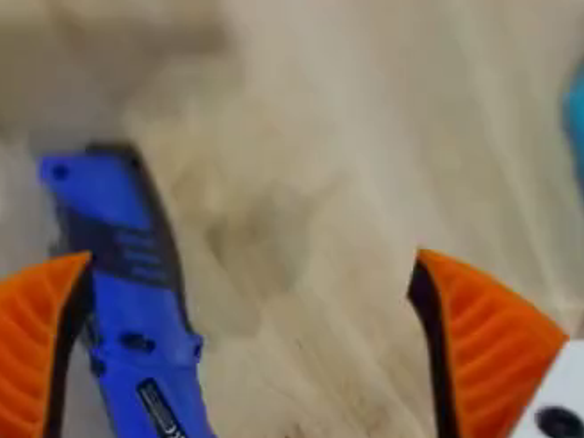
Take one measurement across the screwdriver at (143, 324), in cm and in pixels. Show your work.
Real size ≈ 4.5 cm
Edge pixels: (91, 338), (184, 313)
Size in pixels = √((184 − 91)² + (338 − 313)²) = 96 px
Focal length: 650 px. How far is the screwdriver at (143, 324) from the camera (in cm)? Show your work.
Distance from the camera = focal length × real size ÷ size in pixels = 650 × 4.5 ÷ 96 = 30.5 cm
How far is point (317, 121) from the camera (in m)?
0.354
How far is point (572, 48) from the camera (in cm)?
41.2
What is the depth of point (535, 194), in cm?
44.1
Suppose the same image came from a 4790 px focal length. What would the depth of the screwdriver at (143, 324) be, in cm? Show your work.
Distance from the camera = focal length × real size ÷ size in pixels = 4790 × 4.5 ÷ 96 = 224.5 cm
